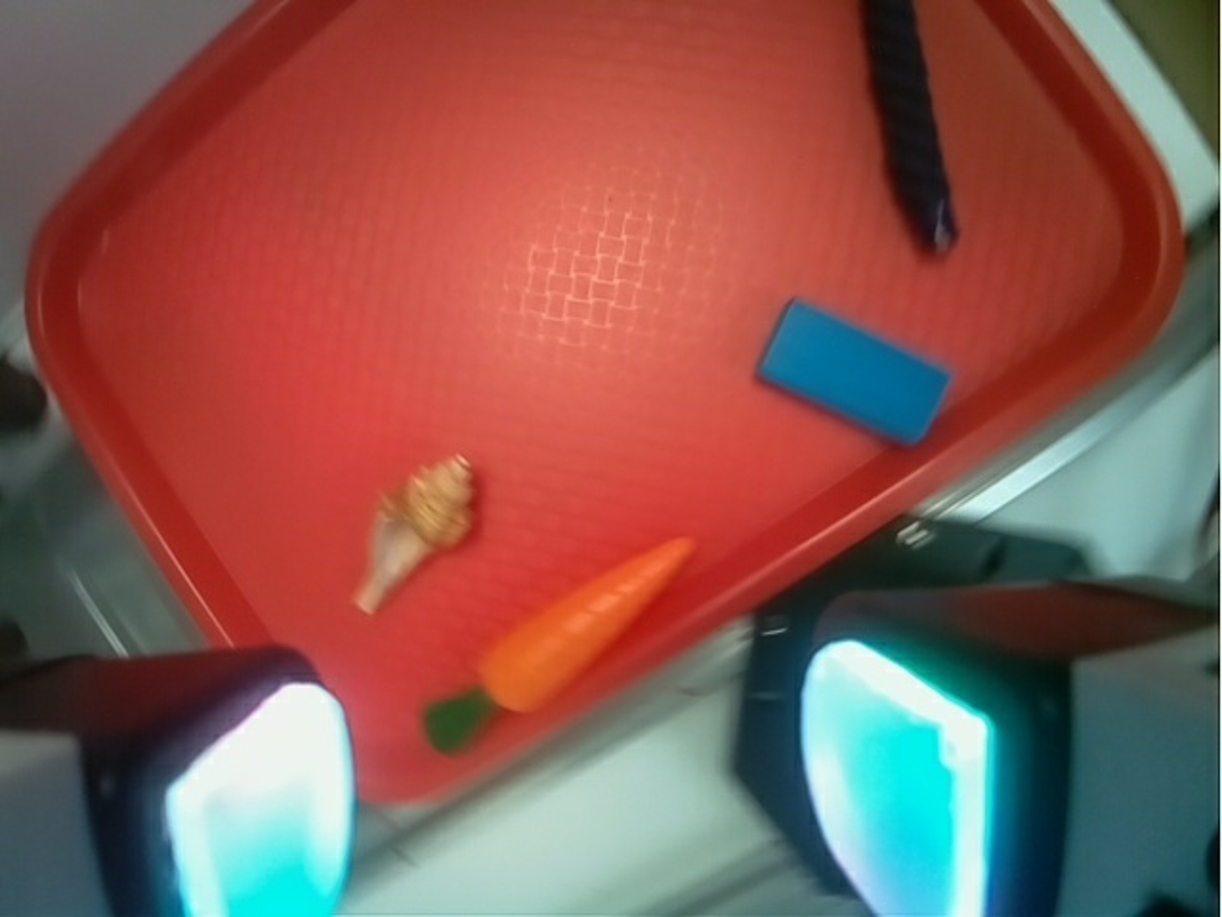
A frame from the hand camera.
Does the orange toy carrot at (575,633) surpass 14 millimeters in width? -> Yes.
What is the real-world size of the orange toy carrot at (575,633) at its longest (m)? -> Around 0.127 meters.
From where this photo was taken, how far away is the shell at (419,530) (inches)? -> Around 9.1 inches.
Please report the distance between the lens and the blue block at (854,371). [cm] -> Around 22.3 centimeters.
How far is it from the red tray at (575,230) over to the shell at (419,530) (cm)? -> Around 12.7 centimeters.
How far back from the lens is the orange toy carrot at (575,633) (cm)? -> Around 22.6 centimeters.
